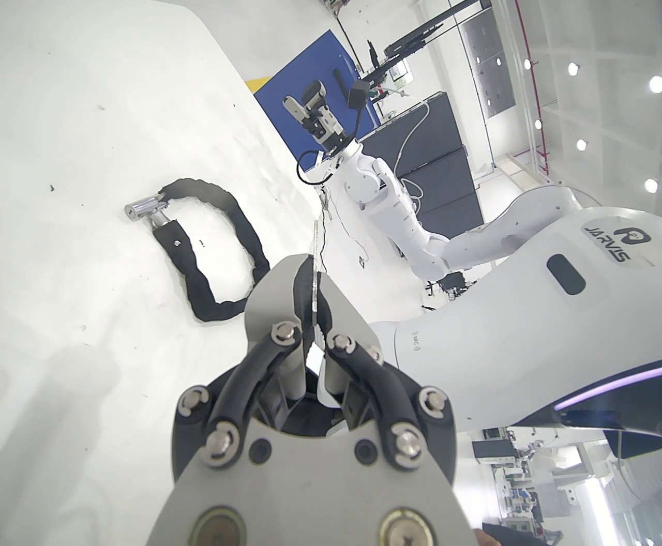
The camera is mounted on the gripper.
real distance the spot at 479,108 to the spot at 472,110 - 12 cm
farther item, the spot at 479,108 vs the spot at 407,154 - The spot at 479,108
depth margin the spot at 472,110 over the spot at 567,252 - 451 cm
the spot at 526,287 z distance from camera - 34 cm
